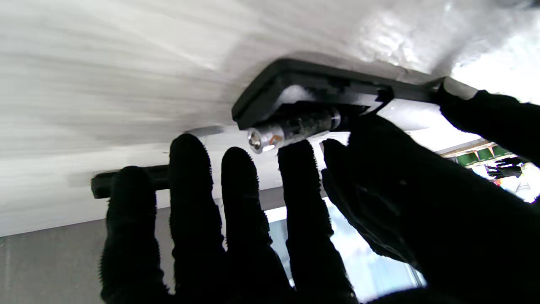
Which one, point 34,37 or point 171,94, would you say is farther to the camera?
point 171,94

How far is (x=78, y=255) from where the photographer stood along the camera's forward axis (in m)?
0.310

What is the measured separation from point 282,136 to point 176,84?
39 mm

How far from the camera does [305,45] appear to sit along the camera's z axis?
0.066 m

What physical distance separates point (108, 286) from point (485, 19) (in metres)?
0.161

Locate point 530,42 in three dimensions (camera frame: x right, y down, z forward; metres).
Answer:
(0.116, -0.049, 0.099)

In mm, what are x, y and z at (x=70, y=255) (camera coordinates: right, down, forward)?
(-265, 137, 306)

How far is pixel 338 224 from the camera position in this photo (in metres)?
0.637

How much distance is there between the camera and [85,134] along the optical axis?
0.084 meters

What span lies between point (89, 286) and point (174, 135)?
340 millimetres

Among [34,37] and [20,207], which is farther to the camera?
[20,207]

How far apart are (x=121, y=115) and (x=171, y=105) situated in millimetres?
17

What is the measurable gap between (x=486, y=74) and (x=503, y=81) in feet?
0.119

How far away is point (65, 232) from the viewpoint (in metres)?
0.310

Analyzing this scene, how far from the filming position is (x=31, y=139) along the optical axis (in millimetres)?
78

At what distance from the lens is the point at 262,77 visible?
0.240 ft

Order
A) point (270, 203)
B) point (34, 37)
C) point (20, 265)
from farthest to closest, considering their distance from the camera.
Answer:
point (270, 203) > point (20, 265) > point (34, 37)

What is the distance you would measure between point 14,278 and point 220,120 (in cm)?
36.9

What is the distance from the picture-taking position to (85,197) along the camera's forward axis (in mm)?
181

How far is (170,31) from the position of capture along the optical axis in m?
0.050

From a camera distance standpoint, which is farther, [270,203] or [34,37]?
[270,203]

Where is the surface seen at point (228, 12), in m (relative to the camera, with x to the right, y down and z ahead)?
(-0.008, -0.030, 0.049)

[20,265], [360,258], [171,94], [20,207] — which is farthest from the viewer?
[360,258]
